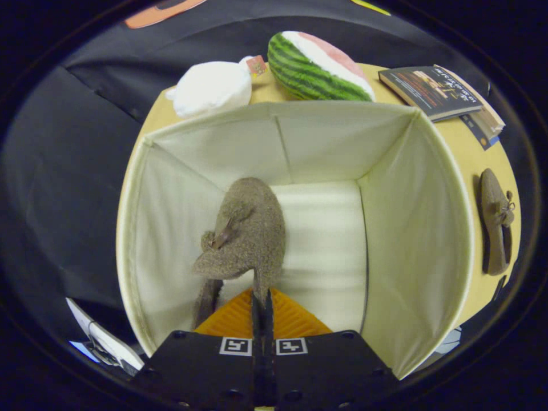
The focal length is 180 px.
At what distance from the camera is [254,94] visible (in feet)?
1.02

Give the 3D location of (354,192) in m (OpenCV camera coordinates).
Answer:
(0.104, -0.020, 0.222)

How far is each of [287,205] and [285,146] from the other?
105mm

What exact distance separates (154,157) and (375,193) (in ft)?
0.70

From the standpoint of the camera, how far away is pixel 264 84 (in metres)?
0.32

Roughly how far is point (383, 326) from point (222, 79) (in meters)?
0.42

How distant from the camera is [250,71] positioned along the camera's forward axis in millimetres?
253

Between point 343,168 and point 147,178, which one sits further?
point 343,168

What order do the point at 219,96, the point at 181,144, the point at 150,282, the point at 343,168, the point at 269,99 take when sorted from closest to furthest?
the point at 150,282 → the point at 181,144 → the point at 343,168 → the point at 219,96 → the point at 269,99

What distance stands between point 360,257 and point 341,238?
0.126 feet

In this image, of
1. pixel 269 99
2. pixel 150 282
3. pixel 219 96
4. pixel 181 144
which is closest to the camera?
pixel 150 282

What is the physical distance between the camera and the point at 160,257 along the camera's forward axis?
115mm

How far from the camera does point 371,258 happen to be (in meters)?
0.19

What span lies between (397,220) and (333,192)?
10.1 cm

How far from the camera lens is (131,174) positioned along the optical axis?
0.10 m

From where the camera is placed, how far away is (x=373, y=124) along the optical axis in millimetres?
101

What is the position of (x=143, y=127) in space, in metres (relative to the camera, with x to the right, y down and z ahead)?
(-0.334, -0.234, 0.342)

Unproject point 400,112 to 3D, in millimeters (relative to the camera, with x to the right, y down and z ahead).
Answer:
(83, -70, 82)

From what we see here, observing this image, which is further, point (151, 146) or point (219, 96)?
point (219, 96)

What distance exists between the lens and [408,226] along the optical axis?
0.12 m

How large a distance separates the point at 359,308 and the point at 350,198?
6.51 inches

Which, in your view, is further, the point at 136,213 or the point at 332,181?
the point at 332,181

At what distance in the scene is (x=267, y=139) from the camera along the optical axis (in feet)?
0.41
